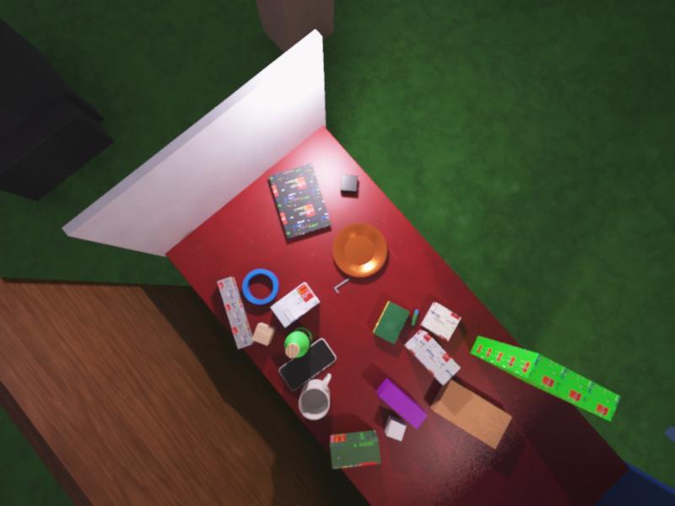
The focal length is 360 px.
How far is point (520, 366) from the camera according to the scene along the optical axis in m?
0.77

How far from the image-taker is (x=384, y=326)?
1.01 m

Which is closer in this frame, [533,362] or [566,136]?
[533,362]

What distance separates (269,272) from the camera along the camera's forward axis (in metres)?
1.02

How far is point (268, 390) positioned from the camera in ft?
4.72

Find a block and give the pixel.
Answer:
(402, 403)

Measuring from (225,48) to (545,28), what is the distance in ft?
5.74

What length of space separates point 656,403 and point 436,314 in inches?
62.07

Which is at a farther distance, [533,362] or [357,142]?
[357,142]

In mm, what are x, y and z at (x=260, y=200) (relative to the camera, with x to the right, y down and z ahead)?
(-231, -158, 1070)

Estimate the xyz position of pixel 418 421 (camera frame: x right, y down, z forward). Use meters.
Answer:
(0.215, 0.449, 0.952)

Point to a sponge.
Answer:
(391,322)

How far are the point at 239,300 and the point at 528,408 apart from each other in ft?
2.88

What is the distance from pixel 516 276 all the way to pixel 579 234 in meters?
0.40

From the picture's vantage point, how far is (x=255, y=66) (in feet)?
6.28

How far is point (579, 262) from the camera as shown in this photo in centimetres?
181.7

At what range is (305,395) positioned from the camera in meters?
1.00

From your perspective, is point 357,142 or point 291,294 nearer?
point 291,294

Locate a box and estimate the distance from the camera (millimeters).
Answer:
[294,304], 967 millimeters

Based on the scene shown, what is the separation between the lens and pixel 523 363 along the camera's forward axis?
761mm
